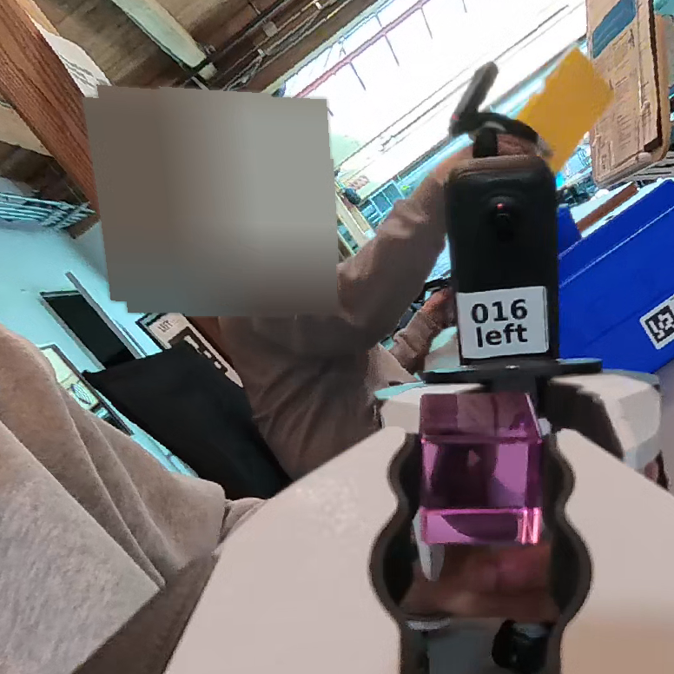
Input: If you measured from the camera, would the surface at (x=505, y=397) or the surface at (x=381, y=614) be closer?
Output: The surface at (x=381, y=614)
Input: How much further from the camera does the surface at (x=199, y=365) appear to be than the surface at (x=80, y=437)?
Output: ~122.3 centimetres
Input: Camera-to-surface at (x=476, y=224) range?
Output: ~29.1 centimetres
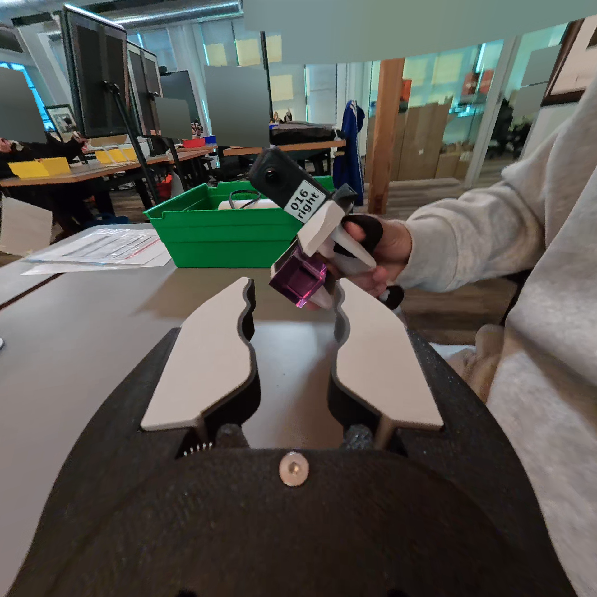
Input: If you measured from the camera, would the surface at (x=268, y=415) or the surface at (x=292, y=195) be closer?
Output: The surface at (x=268, y=415)
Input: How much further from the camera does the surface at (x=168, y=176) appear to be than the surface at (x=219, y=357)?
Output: ~371.6 centimetres
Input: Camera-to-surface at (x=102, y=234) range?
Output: ~63.1 centimetres
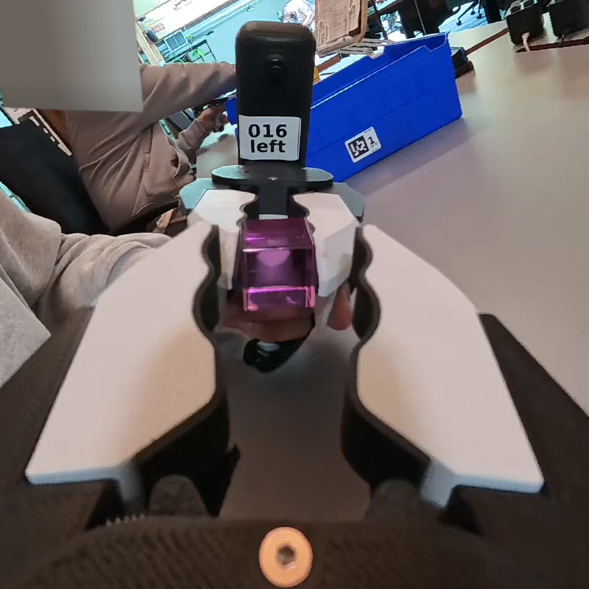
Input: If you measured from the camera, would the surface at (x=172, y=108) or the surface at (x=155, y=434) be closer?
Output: The surface at (x=155, y=434)
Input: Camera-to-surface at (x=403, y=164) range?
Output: ~50.9 centimetres
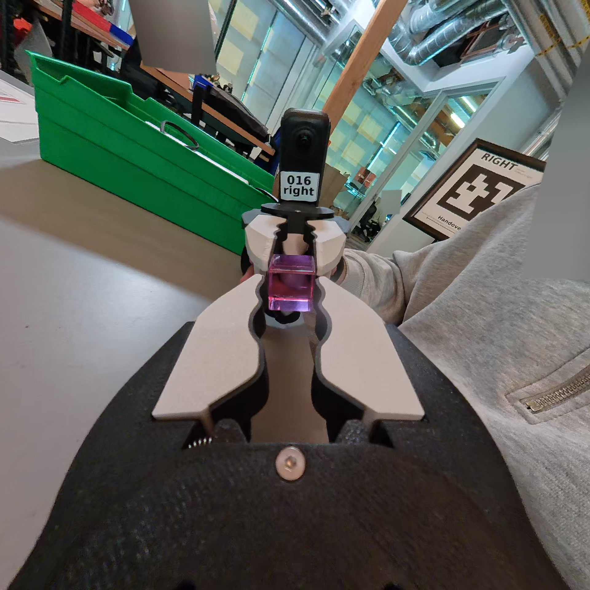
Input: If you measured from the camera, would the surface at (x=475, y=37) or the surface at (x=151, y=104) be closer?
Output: The surface at (x=151, y=104)
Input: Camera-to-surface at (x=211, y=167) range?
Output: ~30.6 centimetres
